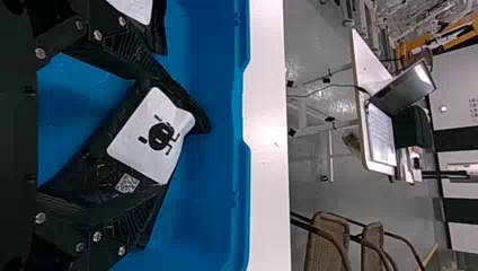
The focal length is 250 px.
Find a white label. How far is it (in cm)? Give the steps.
Location: (144, 147)
Opposite edges: (135, 168), (171, 103)
Size in pixels = √((171 - 135)² + (168 - 103)²) = 74 px
Actual size ≈ 6.3 cm
Depth = focal length × actual size / size in pixels = 250 × 6.3 / 74 = 21.3 cm
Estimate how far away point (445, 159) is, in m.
6.964
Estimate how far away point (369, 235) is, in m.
1.573
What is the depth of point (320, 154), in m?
2.190
